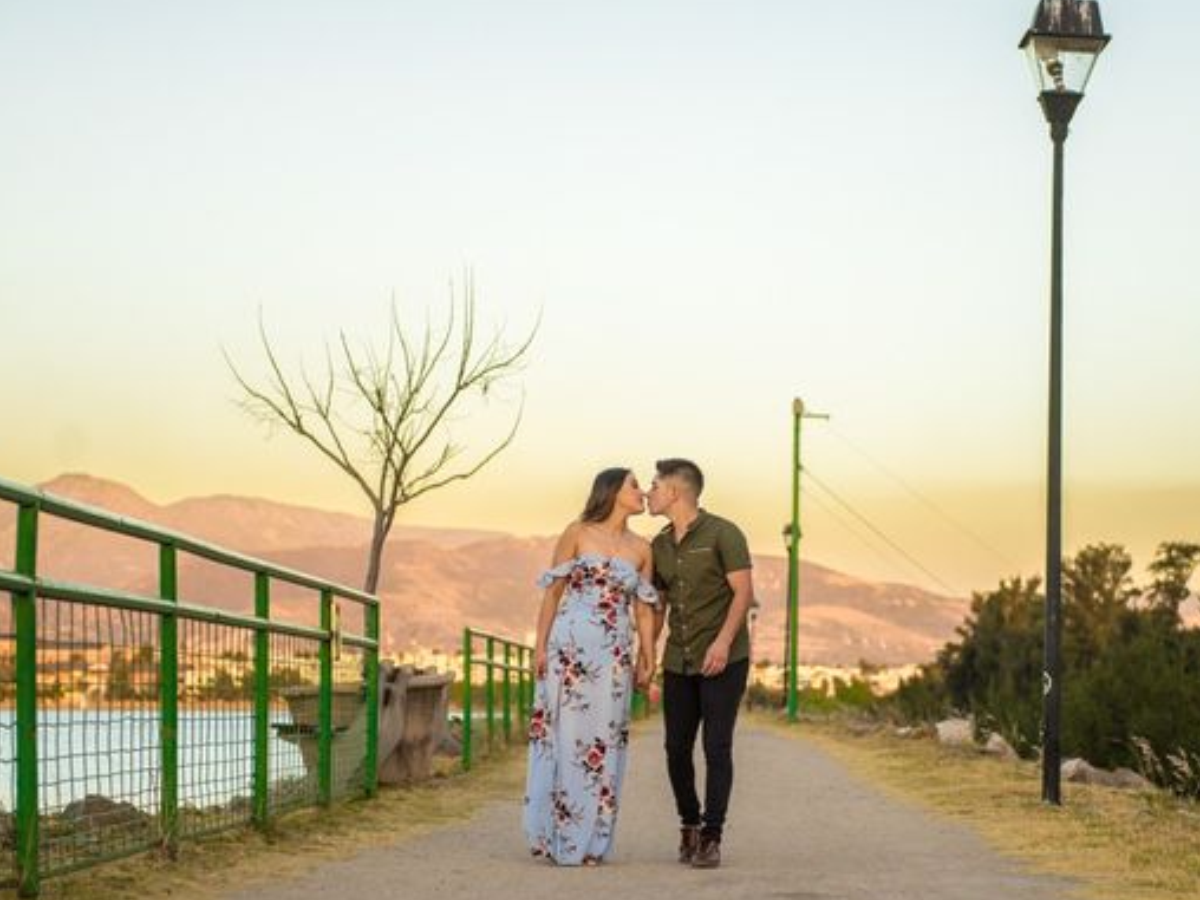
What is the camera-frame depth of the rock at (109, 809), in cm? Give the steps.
Edge pixels: (59, 818), (150, 818)
Physical span across the view ≈ 37.7 cm
Apparent span = 150 - 59 = 91 px
Focal length ≈ 2140 px
Depth = focal length × physical span / apparent span = 2140 × 37.7 / 91 = 886.6 cm
